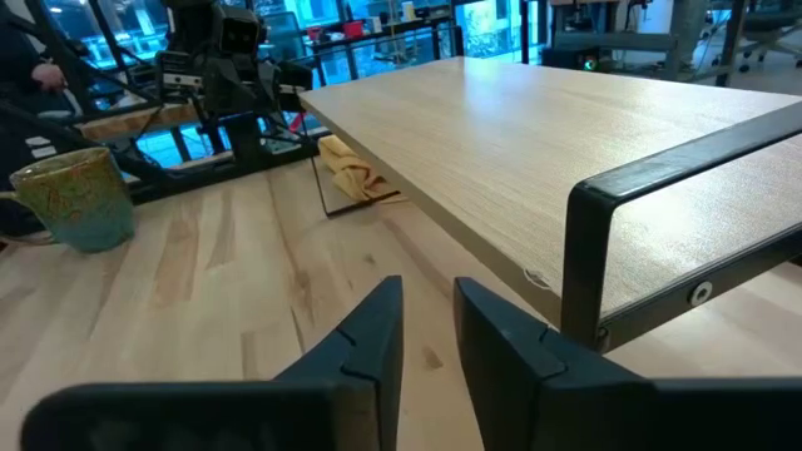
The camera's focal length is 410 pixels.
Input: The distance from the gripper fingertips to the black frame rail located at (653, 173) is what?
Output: 0.06 m.
